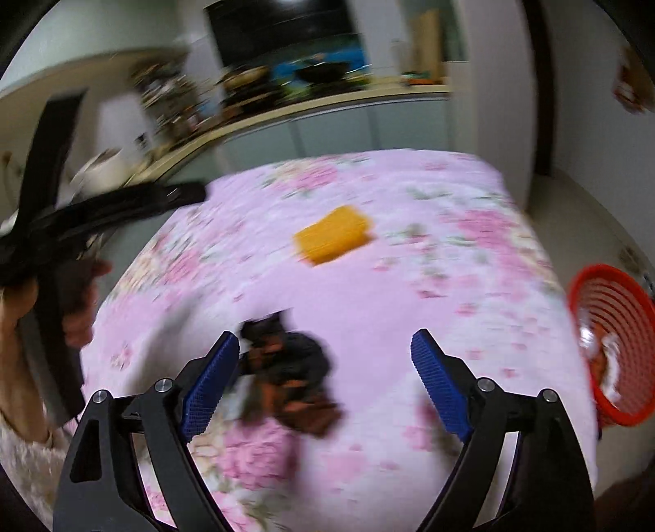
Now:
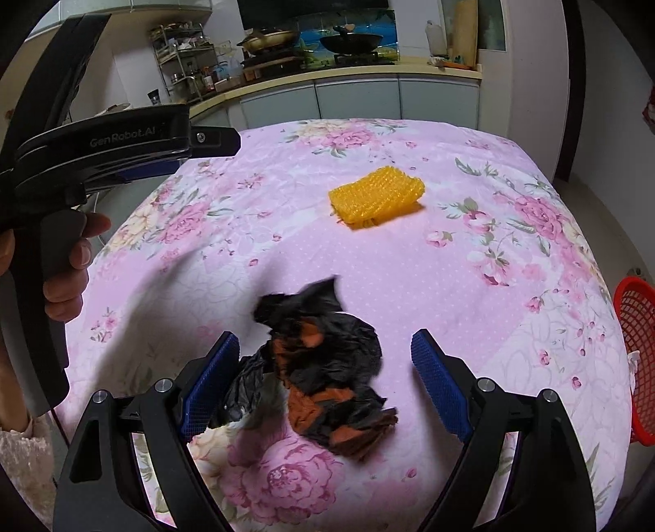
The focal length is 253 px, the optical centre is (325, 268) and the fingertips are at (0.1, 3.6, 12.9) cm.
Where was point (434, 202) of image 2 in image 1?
[384, 231]
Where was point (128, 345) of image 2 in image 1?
[144, 370]
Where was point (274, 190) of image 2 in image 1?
[253, 234]
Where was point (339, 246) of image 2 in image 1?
[303, 280]
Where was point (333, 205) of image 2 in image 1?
[298, 246]
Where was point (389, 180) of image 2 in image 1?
[342, 219]
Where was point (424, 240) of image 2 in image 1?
[371, 267]
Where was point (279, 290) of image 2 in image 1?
[258, 318]
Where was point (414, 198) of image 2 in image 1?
[364, 232]
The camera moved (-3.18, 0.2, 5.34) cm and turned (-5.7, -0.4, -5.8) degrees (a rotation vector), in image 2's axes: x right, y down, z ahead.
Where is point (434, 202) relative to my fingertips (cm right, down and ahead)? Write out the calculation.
Same point in image 1: (384, 231)
Lens distortion: too large to triangulate
Depth ≈ 22.4 cm
Right of the camera ≈ 10.7 cm
Down from the camera ≈ -6.5 cm
From the fingertips = (right, down, depth) − fingertips = (10.7, -6.5, 22.4) − (0.1, 3.6, 12.9) = (10.6, -10.1, 9.5) cm
Between the fingers? no
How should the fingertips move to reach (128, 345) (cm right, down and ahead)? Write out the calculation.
Same point in image 1: (144, 370)
Lens distortion: too large to triangulate
Depth ≈ 16.5 cm
Right of the camera ≈ -17.4 cm
Down from the camera ≈ 6.8 cm
From the fingertips = (right, down, depth) − fingertips = (-17.4, 6.8, 16.5) − (0.1, 3.6, 12.9) = (-17.5, 3.2, 3.6) cm
Between the fingers? no
